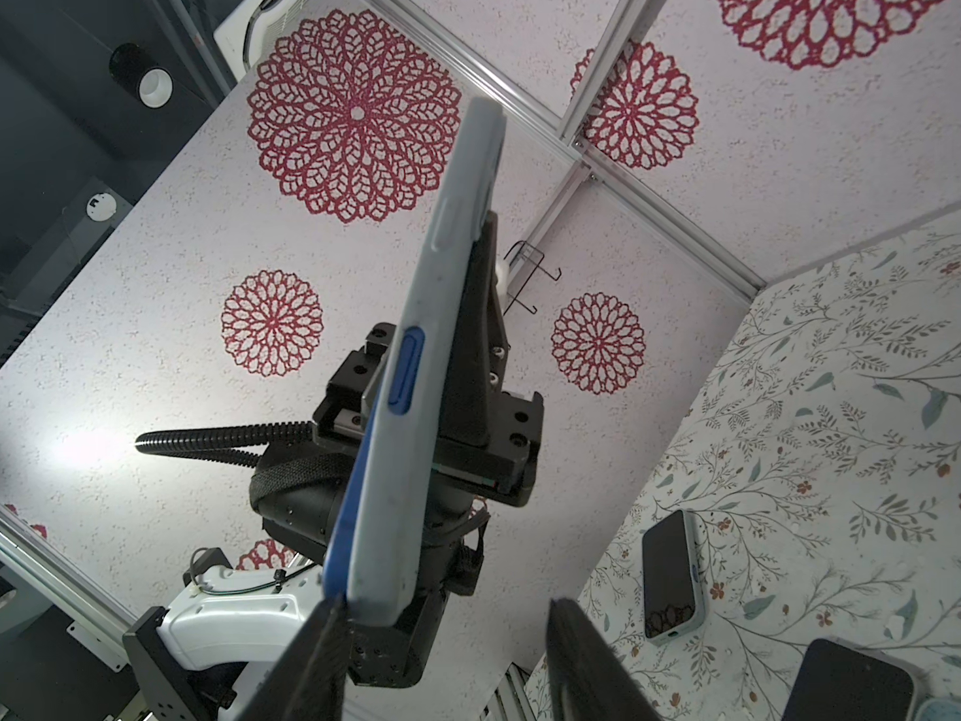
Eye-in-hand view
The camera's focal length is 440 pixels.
Operator: sideways offset the phone at [852, 699] vs gripper
In cm, please. Return JSON. Positive means left.
Robot: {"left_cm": -26.4}
Operator: As viewed from the wrist camera, by how much is the phone at [852, 699] above or below the gripper's line in cm? Return JSON. Count down as positive.
Robot: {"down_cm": 21.8}
Operator: How far must the end effector move forward until its tips are level with the phone at [852, 699] in cm? Return JSON.
Robot: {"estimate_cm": 10.1}
